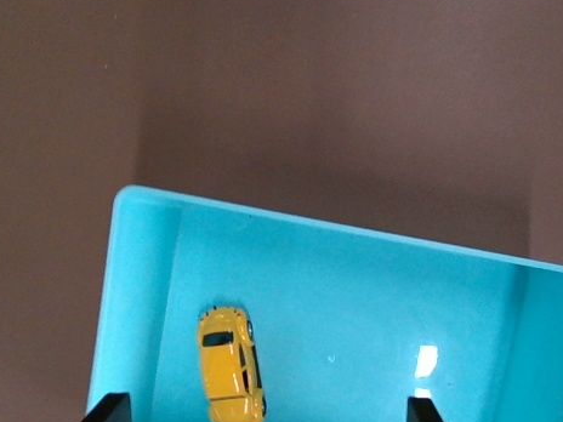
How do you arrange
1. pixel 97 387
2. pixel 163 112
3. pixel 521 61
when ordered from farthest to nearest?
pixel 163 112 → pixel 521 61 → pixel 97 387

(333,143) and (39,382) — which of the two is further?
(39,382)

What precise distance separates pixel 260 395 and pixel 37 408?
22.0cm

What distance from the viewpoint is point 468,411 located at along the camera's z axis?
382mm

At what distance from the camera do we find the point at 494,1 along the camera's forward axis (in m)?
0.372

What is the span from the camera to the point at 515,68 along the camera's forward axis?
0.371 metres

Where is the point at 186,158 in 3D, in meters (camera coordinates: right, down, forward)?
(-0.082, -0.045, 0.415)

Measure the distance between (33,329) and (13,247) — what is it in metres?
0.078

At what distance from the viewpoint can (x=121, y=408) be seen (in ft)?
0.465

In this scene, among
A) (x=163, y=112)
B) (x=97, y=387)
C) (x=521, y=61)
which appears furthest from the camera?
(x=163, y=112)

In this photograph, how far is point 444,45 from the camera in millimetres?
379

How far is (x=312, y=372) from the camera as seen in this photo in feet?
1.322

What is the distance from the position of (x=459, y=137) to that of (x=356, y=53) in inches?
4.28

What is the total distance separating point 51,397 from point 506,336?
415 millimetres

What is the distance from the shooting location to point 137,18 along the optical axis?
418 mm

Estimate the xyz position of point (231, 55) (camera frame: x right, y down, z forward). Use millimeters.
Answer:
(-42, -131, 406)

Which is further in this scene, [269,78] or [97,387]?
[269,78]

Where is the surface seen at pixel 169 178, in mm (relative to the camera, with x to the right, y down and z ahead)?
(-98, -28, 418)

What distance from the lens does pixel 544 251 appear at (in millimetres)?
371

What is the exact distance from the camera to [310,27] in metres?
0.395

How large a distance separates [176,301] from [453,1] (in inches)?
13.48

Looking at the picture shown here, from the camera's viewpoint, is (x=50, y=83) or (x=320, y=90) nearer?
(x=320, y=90)

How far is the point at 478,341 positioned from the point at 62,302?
1.221ft
